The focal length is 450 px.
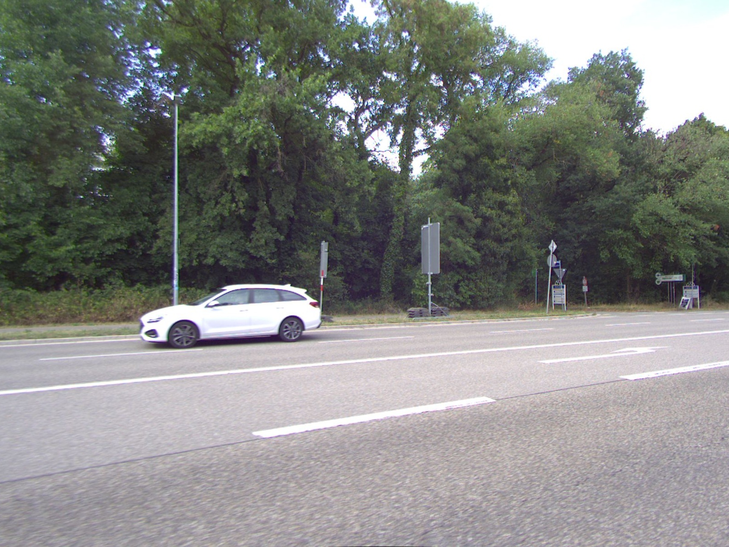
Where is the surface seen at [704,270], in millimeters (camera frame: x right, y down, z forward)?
(31710, -231, 40379)

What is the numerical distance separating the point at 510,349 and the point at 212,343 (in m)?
7.16

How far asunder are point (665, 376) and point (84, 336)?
44.5 feet

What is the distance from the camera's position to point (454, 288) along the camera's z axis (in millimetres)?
27515

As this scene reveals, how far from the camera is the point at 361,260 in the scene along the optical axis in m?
26.3

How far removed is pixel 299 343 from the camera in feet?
37.1

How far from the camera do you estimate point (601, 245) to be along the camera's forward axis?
34.8 meters

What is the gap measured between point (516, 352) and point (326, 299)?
5.43 m

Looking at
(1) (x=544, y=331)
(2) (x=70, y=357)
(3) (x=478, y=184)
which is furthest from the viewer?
(3) (x=478, y=184)

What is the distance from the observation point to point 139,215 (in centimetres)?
2002

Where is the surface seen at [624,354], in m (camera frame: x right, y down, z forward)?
(5.53, 1.65, 9.27)

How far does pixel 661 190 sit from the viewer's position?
118ft

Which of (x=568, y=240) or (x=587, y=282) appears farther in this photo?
(x=587, y=282)

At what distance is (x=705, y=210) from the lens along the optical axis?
110ft

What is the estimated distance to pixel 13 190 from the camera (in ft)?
63.4

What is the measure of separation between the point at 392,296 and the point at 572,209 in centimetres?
1928

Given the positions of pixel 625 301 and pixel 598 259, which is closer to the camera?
pixel 625 301

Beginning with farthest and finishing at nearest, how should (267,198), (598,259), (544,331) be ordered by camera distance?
(598,259), (267,198), (544,331)

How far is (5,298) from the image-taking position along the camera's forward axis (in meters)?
16.4

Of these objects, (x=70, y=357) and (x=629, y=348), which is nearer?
(x=70, y=357)

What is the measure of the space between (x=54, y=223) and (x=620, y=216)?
35.6 meters

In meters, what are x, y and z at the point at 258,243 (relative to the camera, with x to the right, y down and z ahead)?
(-4.99, -1.35, 21.43)

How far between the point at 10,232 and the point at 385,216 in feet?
57.6
